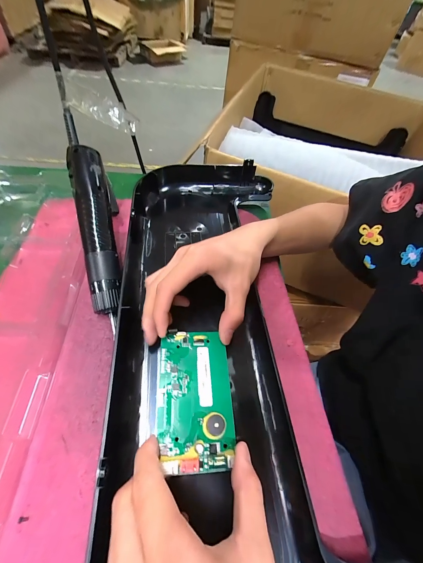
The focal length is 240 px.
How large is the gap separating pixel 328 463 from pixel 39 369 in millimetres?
270

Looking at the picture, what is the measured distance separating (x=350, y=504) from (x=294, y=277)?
0.430m

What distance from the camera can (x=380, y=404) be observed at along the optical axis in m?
0.306

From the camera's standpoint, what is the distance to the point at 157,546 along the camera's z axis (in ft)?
0.362

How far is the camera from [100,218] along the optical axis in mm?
265

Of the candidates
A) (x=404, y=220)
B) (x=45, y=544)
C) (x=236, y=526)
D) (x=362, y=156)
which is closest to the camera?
(x=236, y=526)

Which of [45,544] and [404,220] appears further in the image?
[404,220]

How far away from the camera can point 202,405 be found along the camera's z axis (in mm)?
197

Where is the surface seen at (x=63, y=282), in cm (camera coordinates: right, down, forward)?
(-17.0, 0.2, 27.8)

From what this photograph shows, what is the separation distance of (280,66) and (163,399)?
1.009 metres

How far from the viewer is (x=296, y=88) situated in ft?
2.665

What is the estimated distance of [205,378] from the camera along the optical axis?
0.690 feet

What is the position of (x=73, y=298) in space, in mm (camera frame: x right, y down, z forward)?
(-155, 19, 272)

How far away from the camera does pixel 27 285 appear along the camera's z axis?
278 millimetres

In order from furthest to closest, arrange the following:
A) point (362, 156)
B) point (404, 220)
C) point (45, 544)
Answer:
point (362, 156)
point (404, 220)
point (45, 544)

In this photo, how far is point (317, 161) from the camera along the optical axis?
522 millimetres

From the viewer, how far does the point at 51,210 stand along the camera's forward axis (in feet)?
1.168

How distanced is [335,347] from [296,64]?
0.970 meters

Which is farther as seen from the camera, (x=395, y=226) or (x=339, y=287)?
(x=339, y=287)

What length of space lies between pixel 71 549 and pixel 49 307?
0.201 m

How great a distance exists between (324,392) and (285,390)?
0.694 feet

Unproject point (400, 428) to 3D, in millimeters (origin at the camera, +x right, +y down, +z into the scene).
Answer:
(220, 171, 281)
